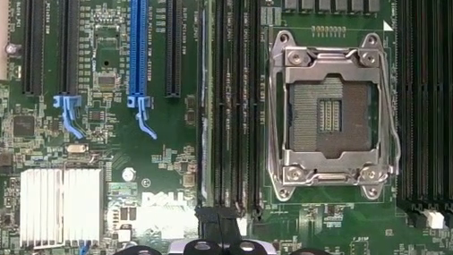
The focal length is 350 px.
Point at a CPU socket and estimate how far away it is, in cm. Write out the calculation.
Location: (332, 135)
Edge pixels: (333, 184), (335, 47)
Size in the image = √((335 - 333)² + (184 - 47)²) = 137 px
Real size ≈ 8.3 cm
Depth = focal length × real size / size in the image = 350 × 8.3 / 137 = 21.2 cm
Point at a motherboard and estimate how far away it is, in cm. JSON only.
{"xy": [239, 39], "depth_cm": 21.3}
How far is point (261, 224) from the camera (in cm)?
21.1
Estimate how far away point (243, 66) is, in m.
0.213
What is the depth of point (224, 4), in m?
0.213
